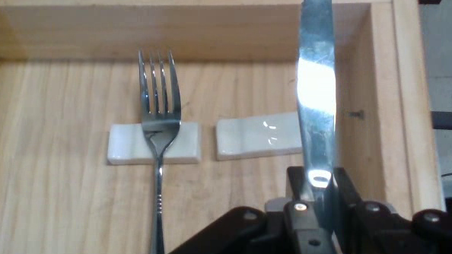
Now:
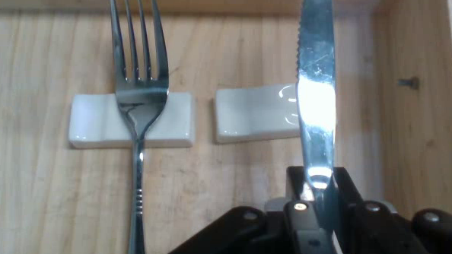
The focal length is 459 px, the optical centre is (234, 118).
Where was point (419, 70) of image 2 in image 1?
[364, 105]
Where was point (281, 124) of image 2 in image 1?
[265, 145]
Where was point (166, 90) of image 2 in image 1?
[179, 121]
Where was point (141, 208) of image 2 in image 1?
[160, 209]
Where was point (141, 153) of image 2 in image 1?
[161, 168]
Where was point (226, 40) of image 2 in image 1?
[225, 81]
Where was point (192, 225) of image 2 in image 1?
[199, 222]
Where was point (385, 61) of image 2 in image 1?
[347, 96]
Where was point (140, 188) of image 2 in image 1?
[160, 194]
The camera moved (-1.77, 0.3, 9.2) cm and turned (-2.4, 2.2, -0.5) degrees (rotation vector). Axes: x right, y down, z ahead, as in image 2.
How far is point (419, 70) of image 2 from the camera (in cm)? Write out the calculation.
Match in image 1: (364, 105)
Lens distortion: small
With the camera's turn undone = (364, 105) rotated by (2.4, -2.2, 0.5) degrees = (346, 87)
Parallax in x = 346 − 419 = -73 px
Pixels from centre = 346 − 234 = 112 px
Depth = (focal length × move right − pixels from centre × move ahead) ÷ parallax = (459 × (-1.77) − 112 × 9.2) ÷ (-73) = (-812.43 − 1030.4) ÷ (-73) = -1842.83 ÷ (-73) = 25.2 cm
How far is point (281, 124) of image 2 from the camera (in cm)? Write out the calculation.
Match in image 1: (265, 145)
Lens distortion: small
With the camera's turn undone = (265, 145) rotated by (2.4, -2.2, 0.5) degrees = (247, 126)
Parallax in x = 247 − 281 = -34 px
Pixels from centre = 247 − 234 = 13 px
Depth = (focal length × move right − pixels from centre × move ahead) ÷ parallax = (459 × (-1.77) − 13 × 9.2) ÷ (-34) = (-812.43 − 119.6) ÷ (-34) = -932.03 ÷ (-34) = 27.4 cm
